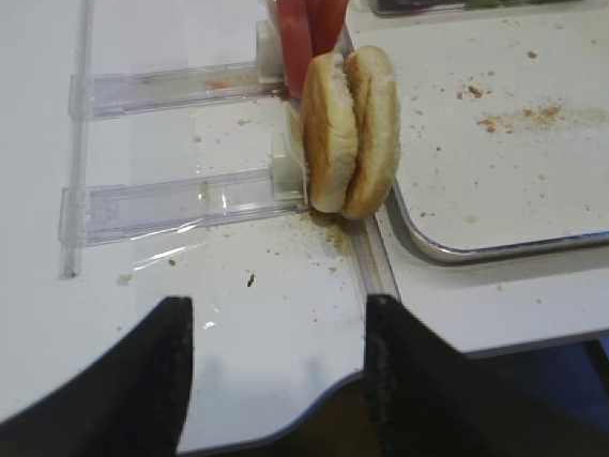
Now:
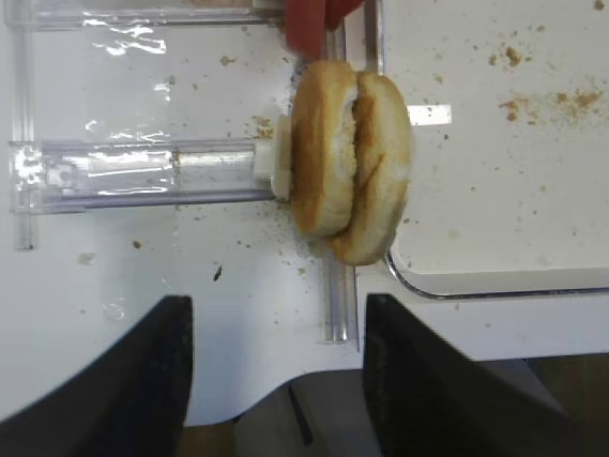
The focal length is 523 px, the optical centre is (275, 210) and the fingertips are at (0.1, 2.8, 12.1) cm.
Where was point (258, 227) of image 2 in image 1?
[285, 237]
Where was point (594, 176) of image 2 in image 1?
[585, 163]
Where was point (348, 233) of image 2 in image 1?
[357, 176]
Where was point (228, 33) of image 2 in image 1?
[242, 106]
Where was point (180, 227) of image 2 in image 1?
[212, 244]
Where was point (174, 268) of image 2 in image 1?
[208, 279]
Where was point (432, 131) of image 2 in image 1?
[425, 146]
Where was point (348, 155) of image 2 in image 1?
[344, 91]
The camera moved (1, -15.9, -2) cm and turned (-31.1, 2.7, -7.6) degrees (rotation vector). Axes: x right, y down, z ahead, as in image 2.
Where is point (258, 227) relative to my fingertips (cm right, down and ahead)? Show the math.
In image 1: (285, 237)
Lens distortion: small
With the camera's turn undone = (285, 237) rotated by (31.1, -2.7, 7.6) degrees = (276, -69)
Shift in y = -69 − 227 = -296 px
Pixels from centre = -69 − 210 = -279 px
Depth = (focal length × move down − pixels from centre × move ahead) ÷ shift = (523 × (-15.9) − (-279) × (-2)) ÷ (-296) = (-8315.7 − 558) ÷ (-296) = -8873.7 ÷ (-296) = 30.0 cm
Right of the camera = (x − centre x) × depth ÷ focal length = (258 − 275) × 30.0 ÷ 523 = -1.0 cm
Down from the camera = (y − centre y) × depth ÷ focal length = (227 − 210) × 30.0 ÷ 523 = 1.0 cm
From the fingertips = (right, down, depth) − fingertips = (-1.0, 1.0, 30.0) − (0.1, 2.8, 12.1) = (-1.1, -1.8, 17.9) cm
Would closing now pinch that exact spot? no
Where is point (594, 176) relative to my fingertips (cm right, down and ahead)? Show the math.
In image 1: (585, 163)
Lens distortion: small
With the camera's turn undone = (585, 163) rotated by (31.1, -2.7, 7.6) degrees = (635, -112)
Shift in y = -112 − 176 = -288 px
Pixels from centre = -112 − 210 = -322 px
Depth = (focal length × move down − pixels from centre × move ahead) ÷ shift = (523 × (-15.9) − (-322) × (-2)) ÷ (-288) = (-8315.7 − 644) ÷ (-288) = -8959.7 ÷ (-288) = 31.1 cm
Right of the camera ≈ 18.7 cm
Down from the camera ≈ -2.0 cm
From the fingertips = (right, down, depth) − fingertips = (18.7, -2.0, 31.1) − (0.1, 2.8, 12.1) = (18.6, -4.8, 19.0) cm
Would closing now pinch that exact spot? no
